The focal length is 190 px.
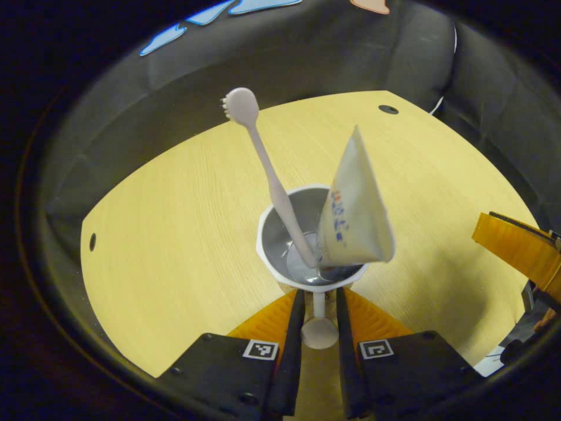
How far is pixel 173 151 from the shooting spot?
0.397 m

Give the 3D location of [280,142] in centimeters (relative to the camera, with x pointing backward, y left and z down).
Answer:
(-33.5, 0.4, -14.8)

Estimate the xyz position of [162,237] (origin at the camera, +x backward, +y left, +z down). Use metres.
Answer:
(-0.272, 0.210, 0.050)

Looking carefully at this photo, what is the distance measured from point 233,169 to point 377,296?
0.316m

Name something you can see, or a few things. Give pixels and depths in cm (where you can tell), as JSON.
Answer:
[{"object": "tabletop", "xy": [175, 222], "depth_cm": 28.2}, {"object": "toothbrush", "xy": [281, 202]}, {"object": "cup", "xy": [286, 275]}]

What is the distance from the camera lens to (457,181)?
9.07 inches

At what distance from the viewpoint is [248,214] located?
0.270 m

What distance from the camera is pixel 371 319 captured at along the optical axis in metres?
0.081

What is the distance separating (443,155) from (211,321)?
54.5 cm

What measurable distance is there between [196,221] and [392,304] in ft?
1.014

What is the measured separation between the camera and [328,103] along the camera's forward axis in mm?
380

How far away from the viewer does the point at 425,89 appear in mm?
353

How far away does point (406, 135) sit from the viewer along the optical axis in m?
0.298

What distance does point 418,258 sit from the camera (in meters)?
0.187

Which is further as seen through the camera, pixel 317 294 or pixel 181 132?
pixel 181 132

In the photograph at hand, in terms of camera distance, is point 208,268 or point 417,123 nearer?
point 208,268

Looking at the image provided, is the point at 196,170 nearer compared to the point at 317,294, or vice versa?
the point at 317,294

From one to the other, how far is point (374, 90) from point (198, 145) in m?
0.511
